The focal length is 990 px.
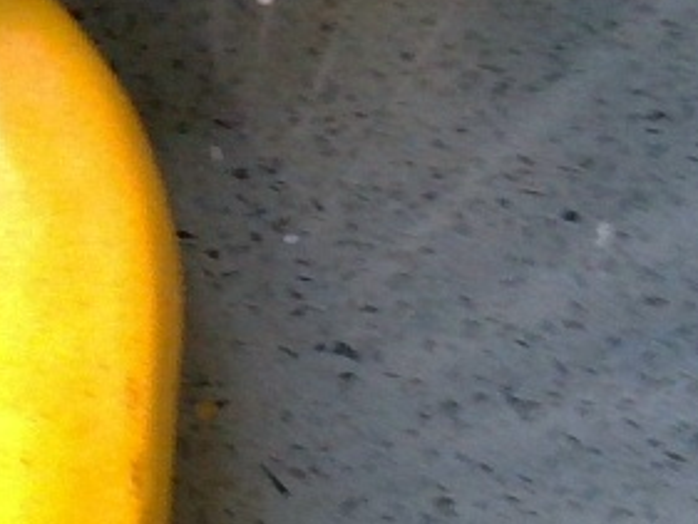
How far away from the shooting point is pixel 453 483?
0.165m

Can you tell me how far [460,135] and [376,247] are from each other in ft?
0.083

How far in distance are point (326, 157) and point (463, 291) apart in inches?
1.29

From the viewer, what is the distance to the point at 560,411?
16.9 cm

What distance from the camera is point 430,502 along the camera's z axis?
16.3 centimetres

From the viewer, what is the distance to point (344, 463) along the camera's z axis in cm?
16.3

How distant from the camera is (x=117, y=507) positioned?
4.69 inches

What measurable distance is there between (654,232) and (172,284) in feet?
0.287

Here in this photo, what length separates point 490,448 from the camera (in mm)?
166

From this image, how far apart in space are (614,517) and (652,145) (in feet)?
0.211

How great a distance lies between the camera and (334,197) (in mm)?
174

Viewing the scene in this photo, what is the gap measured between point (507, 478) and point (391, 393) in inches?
0.91

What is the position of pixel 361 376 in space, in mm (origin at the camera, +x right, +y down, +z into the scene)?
(2, 19, 167)

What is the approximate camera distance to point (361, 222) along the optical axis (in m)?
0.174

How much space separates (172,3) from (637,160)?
8.5cm

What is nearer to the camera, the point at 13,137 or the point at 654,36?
the point at 13,137

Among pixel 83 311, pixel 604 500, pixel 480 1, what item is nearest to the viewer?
pixel 83 311

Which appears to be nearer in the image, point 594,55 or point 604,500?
point 604,500

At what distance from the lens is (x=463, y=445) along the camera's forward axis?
166 millimetres

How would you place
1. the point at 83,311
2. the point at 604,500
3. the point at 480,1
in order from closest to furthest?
the point at 83,311 → the point at 604,500 → the point at 480,1

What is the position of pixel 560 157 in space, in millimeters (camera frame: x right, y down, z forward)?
(36, -18, 182)

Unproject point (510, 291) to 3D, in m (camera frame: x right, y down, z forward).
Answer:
(0.027, 0.005, 0.174)

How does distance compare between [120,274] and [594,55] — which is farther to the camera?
[594,55]
